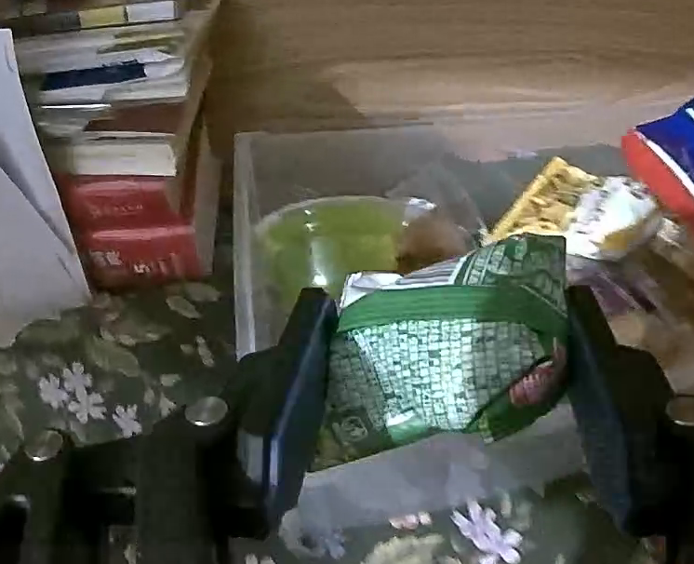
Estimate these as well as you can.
Operator: If I'm looking through this camera, how far away is pixel x=17, y=400? Tell me briefly.
Robot: It's 20.8cm away.
Operator: What's the camera depth reading for pixel x=444, y=361? Tell me briefly.
Robot: Pixel x=444, y=361 sits about 10.3cm away.
Operator: Please report the distance between the lens and pixel x=400, y=528. Tell me briefly.
Robot: The depth is 20.7cm.
Operator: At what distance from the camera does pixel x=398, y=501 appear? Tell me briefly.
Robot: 18.7cm.
Operator: Give the depth of pixel x=193, y=442 relative to the camera. Tell me briefly.
Robot: About 7.8cm from the camera.
Operator: Could you work out the distance between pixel x=398, y=501 and pixel x=553, y=207? Tell me briefly.
Robot: 14.4cm
Operator: What's the z-distance of pixel x=553, y=207 from the camera? Tell me briefly.
Robot: Depth: 24.3cm.
Operator: Give the depth of pixel x=155, y=234 relative to the camera. Tell me briefly.
Robot: Depth: 26.1cm.
